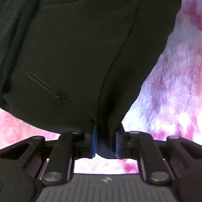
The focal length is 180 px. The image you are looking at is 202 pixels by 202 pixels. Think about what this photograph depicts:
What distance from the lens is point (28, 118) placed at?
30.1cm

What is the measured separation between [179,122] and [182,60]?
0.225 ft

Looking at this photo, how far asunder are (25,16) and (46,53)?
14.0 cm

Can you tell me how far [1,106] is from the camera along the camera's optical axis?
1.196 feet

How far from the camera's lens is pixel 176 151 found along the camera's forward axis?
78 millimetres

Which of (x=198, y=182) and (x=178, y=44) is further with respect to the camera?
(x=178, y=44)

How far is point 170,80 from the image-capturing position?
0.19 m

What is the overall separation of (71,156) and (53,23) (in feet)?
0.85

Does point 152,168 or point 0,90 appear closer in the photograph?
point 152,168

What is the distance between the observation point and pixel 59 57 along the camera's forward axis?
25.9 cm

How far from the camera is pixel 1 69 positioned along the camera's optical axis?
375mm

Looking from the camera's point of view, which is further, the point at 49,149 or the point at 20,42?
the point at 20,42

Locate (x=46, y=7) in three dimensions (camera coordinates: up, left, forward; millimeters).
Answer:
(177, 106, 304)

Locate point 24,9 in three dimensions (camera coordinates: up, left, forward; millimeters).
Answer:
(198, 173, 338)

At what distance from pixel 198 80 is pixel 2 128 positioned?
40.2cm

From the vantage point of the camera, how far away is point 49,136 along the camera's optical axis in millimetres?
273

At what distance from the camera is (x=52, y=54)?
268 mm
